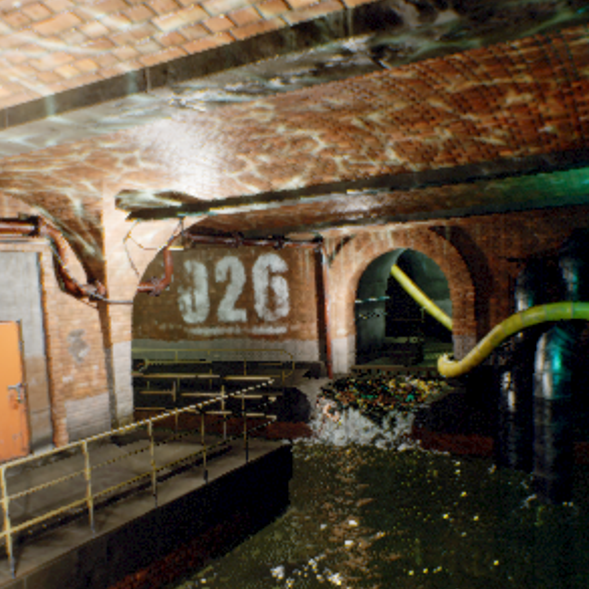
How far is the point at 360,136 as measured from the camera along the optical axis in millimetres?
7265

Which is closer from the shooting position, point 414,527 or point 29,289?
point 29,289

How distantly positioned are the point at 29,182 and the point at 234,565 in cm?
704

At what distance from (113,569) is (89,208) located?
5.30m

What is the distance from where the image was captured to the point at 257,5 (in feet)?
10.6

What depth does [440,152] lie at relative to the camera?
765 centimetres

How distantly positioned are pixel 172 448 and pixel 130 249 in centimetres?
377

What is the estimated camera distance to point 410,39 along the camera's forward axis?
330cm

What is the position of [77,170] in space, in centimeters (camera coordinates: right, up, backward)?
(-284, 158, -843)

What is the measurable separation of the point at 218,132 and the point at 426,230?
12.0m

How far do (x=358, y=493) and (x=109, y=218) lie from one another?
10.8 meters

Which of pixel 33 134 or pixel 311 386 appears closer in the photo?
pixel 33 134

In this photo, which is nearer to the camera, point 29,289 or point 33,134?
point 33,134

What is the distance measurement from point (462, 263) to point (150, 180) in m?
11.0

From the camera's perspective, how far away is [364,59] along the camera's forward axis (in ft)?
11.6

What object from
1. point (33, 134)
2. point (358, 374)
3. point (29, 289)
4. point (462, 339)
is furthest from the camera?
point (358, 374)

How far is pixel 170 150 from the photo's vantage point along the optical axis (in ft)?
25.0

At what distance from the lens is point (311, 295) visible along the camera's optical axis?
788 inches

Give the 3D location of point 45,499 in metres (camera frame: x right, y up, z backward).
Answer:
(-3.69, -3.03, -9.09)

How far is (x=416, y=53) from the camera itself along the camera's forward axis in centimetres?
351

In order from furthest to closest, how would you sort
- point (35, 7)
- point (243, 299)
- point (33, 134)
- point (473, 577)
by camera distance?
1. point (243, 299)
2. point (473, 577)
3. point (33, 134)
4. point (35, 7)

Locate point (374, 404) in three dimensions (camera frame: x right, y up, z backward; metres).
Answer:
(2.17, -3.10, -17.82)

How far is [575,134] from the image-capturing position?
707 cm
